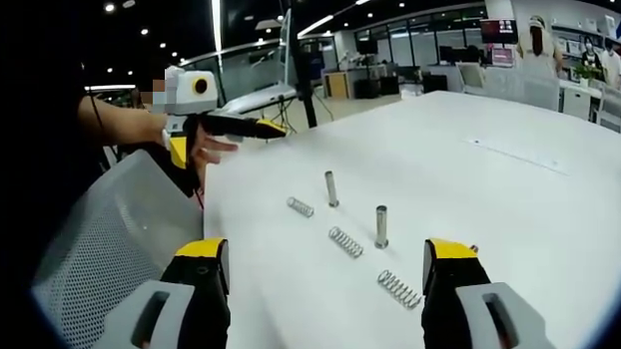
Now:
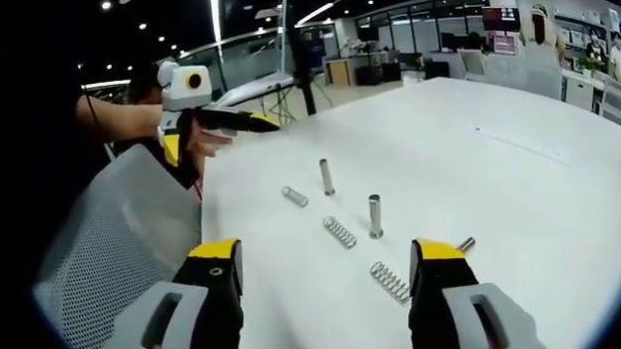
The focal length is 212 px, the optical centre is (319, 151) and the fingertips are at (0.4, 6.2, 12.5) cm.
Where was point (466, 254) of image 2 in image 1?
[477, 255]
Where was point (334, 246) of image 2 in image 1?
[341, 256]
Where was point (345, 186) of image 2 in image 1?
[350, 198]
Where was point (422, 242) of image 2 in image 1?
[436, 242]
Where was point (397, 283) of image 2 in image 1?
[405, 290]
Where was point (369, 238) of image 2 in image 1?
[375, 248]
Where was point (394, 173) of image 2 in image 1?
[395, 184]
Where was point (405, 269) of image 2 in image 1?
[414, 275]
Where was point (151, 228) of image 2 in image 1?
[151, 234]
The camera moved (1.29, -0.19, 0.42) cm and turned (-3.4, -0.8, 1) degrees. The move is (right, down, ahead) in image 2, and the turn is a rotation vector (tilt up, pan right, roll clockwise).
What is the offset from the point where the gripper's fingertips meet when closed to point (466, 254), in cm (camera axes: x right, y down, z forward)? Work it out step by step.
In image 1: (477, 255)
Lens distortion: too large to triangulate
Estimated depth ≈ 16.5 cm
Right of the camera ≈ 15.6 cm
Down from the camera ≈ 11.1 cm
From the fingertips = (right, down, depth) - fingertips = (15.6, 11.1, 16.5) - (0.4, 6.2, 12.5) = (15.2, 4.9, 4.0) cm
Is that point where the fingertips would close? no
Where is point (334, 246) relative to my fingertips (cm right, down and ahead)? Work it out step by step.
In image 1: (341, 256)
Lens distortion: small
Without the rotation = (341, 256) rotated by (3.4, 0.8, -1) degrees = (345, 241)
Parallax in x = 345 - 334 = 11 px
Pixels from centre = 345 - 319 = 26 px
Depth = (focal length · move right - pixels from centre · move ahead) / parallax = (212 · 1.29 - 26 · 0.42) / 11 = (273.48 - 10.92) / 11 = 262.56 / 11 = 23.9 cm
Right of the camera ≈ 1.9 cm
Down from the camera ≈ 11.6 cm
From the fingertips = (right, down, depth) - fingertips = (1.9, 11.6, 23.9) - (0.4, 6.2, 12.5) = (1.5, 5.4, 11.4) cm
Is that point where the fingertips would close? no
